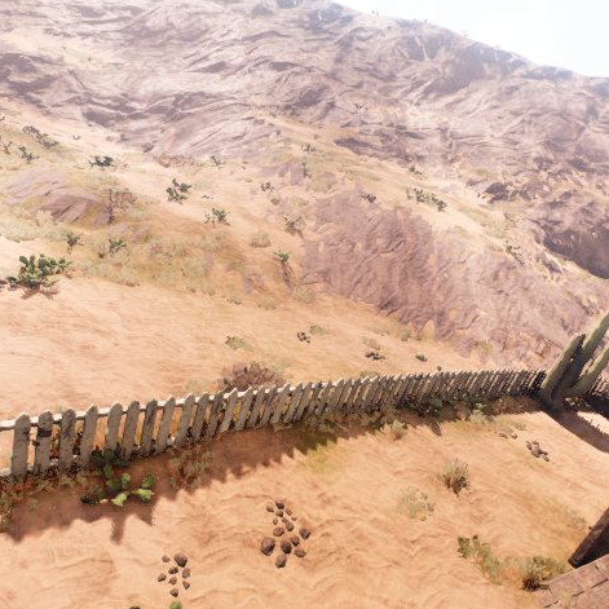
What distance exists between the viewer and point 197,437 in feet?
21.2

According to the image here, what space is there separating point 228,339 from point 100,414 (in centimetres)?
460

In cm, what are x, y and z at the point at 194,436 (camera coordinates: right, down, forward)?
(-170, 205, 641)

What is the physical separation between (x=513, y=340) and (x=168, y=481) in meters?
13.3

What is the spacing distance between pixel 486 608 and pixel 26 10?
53.0m

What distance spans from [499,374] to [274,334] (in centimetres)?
639

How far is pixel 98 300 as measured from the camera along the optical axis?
9.57 m

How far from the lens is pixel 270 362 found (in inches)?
372

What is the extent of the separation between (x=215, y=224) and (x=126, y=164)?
21.3 feet

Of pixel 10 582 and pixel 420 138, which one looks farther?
pixel 420 138

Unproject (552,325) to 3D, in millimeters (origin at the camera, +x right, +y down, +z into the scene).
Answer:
(10221, 863, 16721)

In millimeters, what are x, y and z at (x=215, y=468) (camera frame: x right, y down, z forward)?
(-1334, 2471, 6170)

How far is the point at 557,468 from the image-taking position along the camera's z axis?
30.1 feet

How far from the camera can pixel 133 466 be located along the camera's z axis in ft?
19.1

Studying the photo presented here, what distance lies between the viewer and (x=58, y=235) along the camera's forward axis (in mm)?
11978

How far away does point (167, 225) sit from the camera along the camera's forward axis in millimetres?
14063

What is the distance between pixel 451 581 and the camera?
17.7 feet

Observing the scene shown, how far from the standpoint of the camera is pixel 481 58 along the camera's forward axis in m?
41.5

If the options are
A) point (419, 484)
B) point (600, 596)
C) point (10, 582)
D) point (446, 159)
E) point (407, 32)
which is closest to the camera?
point (10, 582)

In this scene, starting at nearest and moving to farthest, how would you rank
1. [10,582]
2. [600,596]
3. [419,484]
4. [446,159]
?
1. [10,582]
2. [600,596]
3. [419,484]
4. [446,159]

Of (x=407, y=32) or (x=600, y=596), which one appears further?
(x=407, y=32)

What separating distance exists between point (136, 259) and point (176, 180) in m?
7.43

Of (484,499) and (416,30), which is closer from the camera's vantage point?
(484,499)
